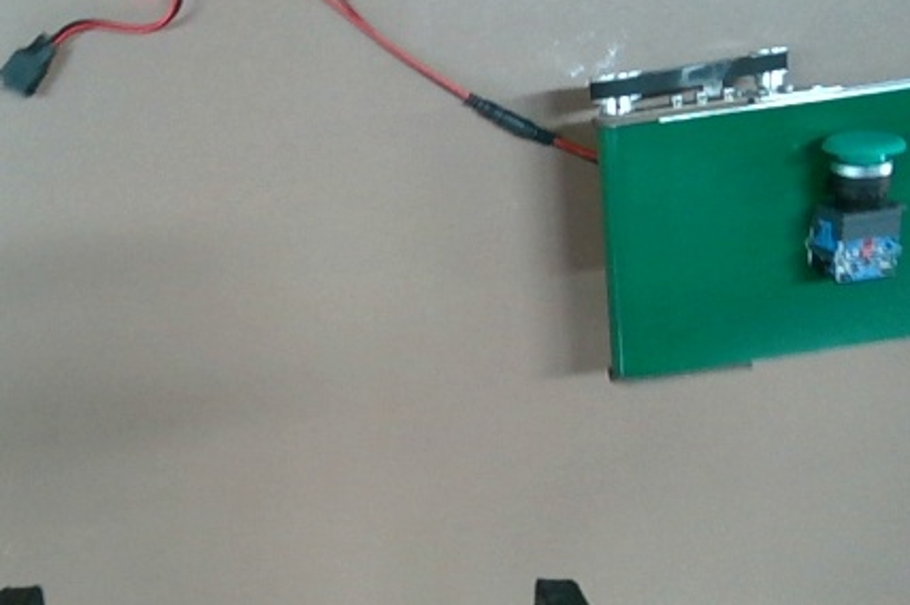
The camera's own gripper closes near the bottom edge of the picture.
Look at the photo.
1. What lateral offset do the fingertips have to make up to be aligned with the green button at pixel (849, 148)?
Right: 28.1 cm
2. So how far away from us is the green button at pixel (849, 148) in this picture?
~44.3 cm
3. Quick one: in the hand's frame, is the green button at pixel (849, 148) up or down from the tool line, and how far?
Up: 11.4 cm
